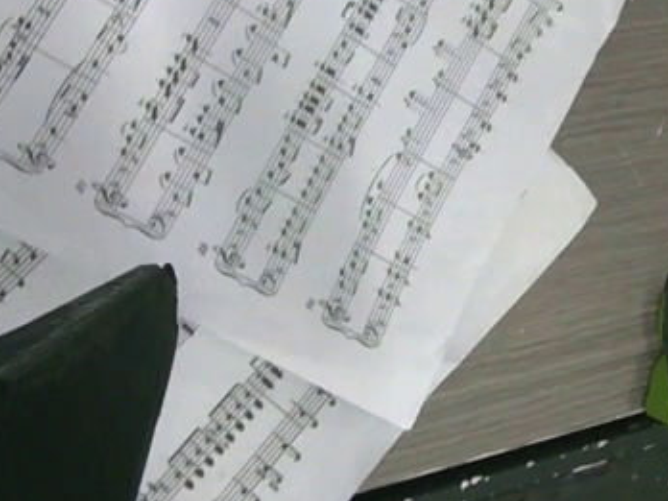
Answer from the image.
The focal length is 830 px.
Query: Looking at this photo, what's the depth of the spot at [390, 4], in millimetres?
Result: ~288 millimetres.
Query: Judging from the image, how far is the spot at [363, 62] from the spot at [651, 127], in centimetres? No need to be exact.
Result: ~12 centimetres.
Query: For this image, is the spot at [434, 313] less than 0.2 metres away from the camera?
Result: No.
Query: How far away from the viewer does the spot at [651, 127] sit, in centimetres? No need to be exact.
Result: ~32 centimetres.
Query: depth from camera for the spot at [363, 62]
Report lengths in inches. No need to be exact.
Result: ~11 inches.
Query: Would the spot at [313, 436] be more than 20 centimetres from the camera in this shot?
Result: Yes.
